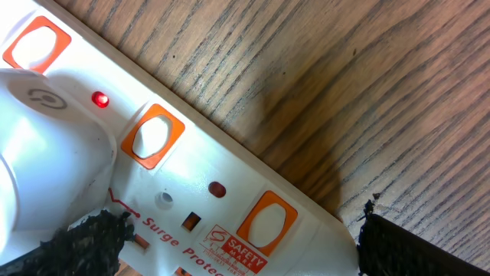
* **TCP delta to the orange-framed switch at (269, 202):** 0.4 inches right, 0.3 inches up and 0.2 inches forward
